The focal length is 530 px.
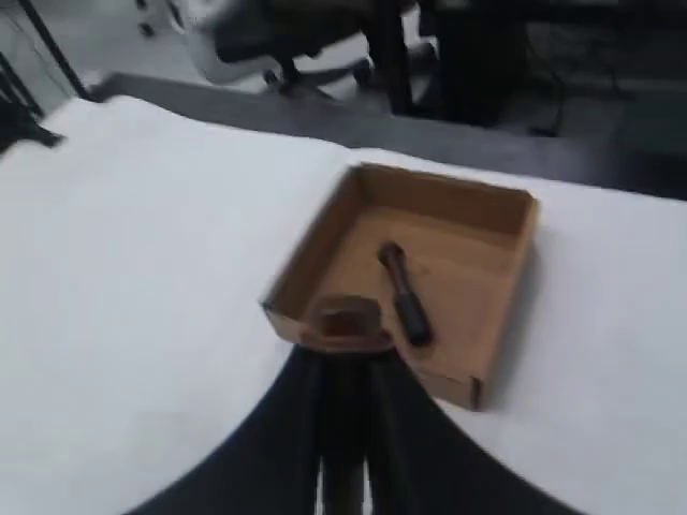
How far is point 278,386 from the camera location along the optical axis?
0.309ft

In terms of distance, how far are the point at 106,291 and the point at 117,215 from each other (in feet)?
0.319

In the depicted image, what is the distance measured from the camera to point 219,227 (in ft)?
1.583

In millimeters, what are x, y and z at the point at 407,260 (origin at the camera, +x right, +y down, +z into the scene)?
(51, 20, 415)

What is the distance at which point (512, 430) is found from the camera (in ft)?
1.034

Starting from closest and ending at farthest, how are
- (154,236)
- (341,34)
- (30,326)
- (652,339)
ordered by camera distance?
(652,339) < (30,326) < (154,236) < (341,34)

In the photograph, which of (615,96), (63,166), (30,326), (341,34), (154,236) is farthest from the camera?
(615,96)

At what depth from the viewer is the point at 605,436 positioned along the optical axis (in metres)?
0.304

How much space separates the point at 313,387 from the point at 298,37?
4.822 ft

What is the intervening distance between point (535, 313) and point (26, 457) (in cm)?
36.2

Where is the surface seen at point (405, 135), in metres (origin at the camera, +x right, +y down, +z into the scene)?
(0.063, -0.099, 0.528)

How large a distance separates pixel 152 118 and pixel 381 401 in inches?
23.84

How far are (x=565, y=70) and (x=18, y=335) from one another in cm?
181.5

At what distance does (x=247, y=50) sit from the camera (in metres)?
1.424

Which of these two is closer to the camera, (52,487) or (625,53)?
(52,487)

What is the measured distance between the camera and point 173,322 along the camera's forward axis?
0.417m

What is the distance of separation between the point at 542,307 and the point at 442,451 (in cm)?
32.0

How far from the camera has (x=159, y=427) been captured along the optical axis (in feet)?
1.174

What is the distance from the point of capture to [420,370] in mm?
317

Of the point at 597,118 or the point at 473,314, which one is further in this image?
the point at 597,118

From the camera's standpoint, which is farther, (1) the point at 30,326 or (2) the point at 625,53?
(2) the point at 625,53

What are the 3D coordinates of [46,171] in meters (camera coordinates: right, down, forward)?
(-0.331, -0.071, 0.594)

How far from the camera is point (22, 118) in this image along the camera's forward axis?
0.663 meters
